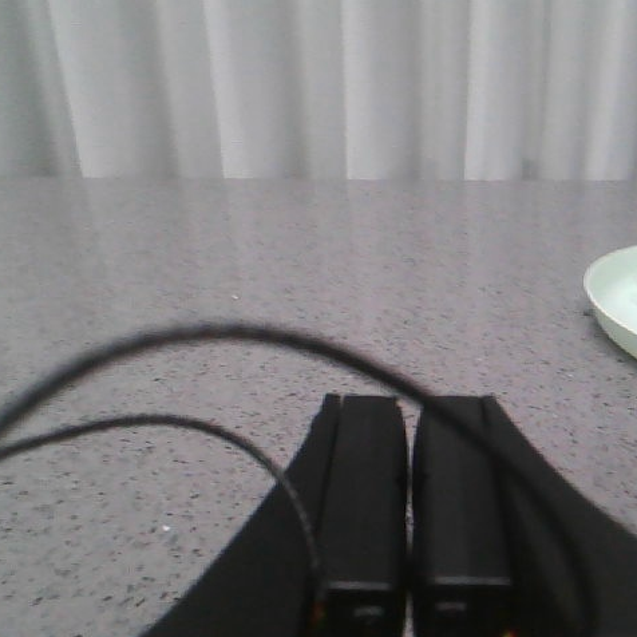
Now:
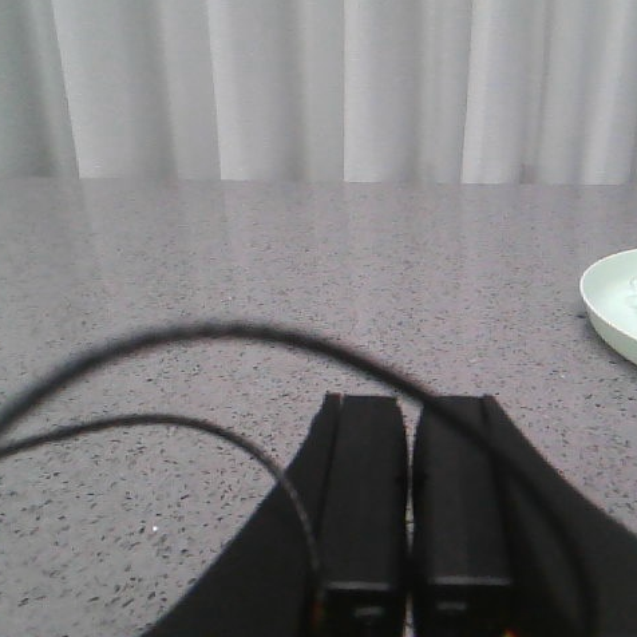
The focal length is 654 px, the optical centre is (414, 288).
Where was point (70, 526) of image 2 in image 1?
[81, 526]
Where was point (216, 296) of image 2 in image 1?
[221, 295]
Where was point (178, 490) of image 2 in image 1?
[189, 489]
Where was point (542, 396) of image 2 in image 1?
[550, 395]
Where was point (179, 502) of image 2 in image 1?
[190, 502]
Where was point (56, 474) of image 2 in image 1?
[67, 473]
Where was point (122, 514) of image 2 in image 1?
[133, 514]
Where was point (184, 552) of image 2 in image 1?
[195, 551]
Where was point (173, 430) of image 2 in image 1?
[181, 429]
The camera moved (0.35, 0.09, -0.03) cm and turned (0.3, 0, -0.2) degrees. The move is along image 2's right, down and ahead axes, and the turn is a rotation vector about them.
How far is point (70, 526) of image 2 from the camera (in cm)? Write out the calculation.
In image 1: (81, 526)
Lens distortion: small
Corrected for the turn = (81, 526) rotated by (-0.3, 0, 0.2) degrees = (80, 529)
Parallax in x = 80 - 70 = 10 px
Pixels from centre = 80 - 414 = -334 px
Depth = (focal length · move right - pixels from centre · move ahead) / parallax = (654 · 0.35 - (-334) · (-0.03)) / 10 = (228.9 - 10.02) / 10 = 218.88 / 10 = 21.9 cm
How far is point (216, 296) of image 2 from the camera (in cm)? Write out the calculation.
In image 1: (221, 295)
Lens distortion: small
Corrected for the turn = (221, 295) rotated by (-0.3, 0, 0.2) degrees = (221, 298)
Parallax in x = 221 - 216 = 5 px, too small to triangulate
Depth by eye ≈ 40.9 cm
